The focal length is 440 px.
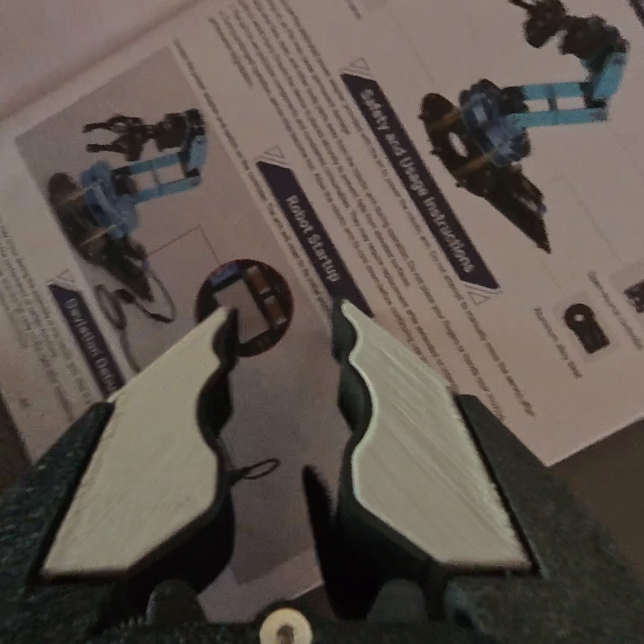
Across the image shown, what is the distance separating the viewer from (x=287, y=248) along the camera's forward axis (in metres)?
0.158

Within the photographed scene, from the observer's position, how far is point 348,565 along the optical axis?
141mm

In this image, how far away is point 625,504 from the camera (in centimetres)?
14.2

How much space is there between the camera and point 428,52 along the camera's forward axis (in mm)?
167

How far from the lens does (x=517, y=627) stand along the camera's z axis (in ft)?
0.180

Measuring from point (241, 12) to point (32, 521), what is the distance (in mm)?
182

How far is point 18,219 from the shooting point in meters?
0.163

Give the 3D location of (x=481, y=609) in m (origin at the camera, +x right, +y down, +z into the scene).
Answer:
(0.021, 0.038, 0.057)

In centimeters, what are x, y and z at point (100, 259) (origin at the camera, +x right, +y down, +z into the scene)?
(-8.3, -2.2, 15.9)

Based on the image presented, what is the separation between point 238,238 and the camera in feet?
0.521

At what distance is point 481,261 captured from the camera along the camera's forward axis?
0.155 metres

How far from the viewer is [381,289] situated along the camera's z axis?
155 mm

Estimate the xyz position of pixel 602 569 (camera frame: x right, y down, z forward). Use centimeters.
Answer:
(3.9, 3.5, 6.3)
